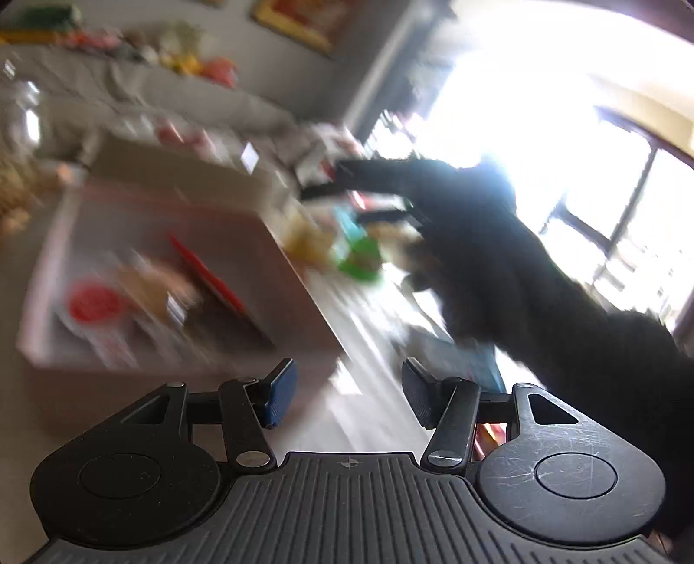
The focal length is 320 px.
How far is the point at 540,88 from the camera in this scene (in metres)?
2.307

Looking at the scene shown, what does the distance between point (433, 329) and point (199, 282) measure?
0.363 m

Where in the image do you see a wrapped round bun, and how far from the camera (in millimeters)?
(145, 286), 187 millimeters

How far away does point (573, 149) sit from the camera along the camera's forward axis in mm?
2148

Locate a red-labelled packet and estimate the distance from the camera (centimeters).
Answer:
(93, 304), 18.0 centimeters

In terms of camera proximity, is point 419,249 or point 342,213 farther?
point 342,213

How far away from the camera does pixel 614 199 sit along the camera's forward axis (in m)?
1.902

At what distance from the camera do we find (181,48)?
1.323 m

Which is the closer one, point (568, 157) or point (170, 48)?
point (170, 48)

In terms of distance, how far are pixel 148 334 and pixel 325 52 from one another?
2399mm

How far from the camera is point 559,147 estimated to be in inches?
88.49

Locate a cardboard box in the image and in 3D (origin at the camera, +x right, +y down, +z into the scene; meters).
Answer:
(299,304), at (-0.039, 0.015, 0.259)

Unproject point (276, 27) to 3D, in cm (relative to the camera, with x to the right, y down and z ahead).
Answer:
(-47.7, -171.6, 159.3)

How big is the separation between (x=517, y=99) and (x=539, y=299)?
333.5 cm

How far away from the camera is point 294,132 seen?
1658 millimetres

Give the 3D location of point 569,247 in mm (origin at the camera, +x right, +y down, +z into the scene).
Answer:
(1904, -333, 2293)

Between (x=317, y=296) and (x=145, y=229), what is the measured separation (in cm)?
22.0

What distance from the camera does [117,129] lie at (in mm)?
256

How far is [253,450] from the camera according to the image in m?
0.063
